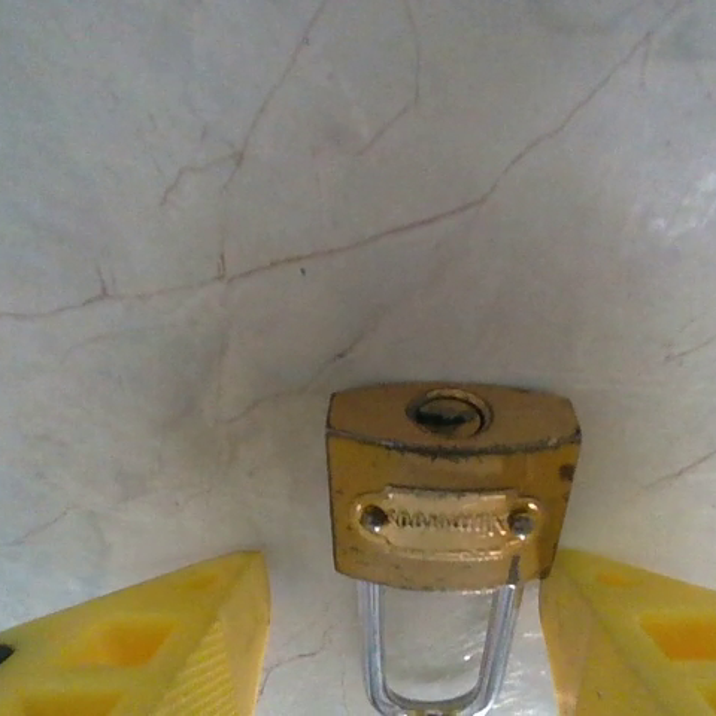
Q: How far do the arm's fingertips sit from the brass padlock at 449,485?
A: About 3.3 centimeters straight-line.
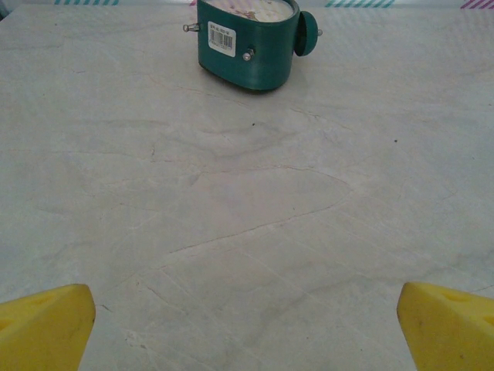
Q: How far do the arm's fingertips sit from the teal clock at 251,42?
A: About 19.4 centimeters straight-line.
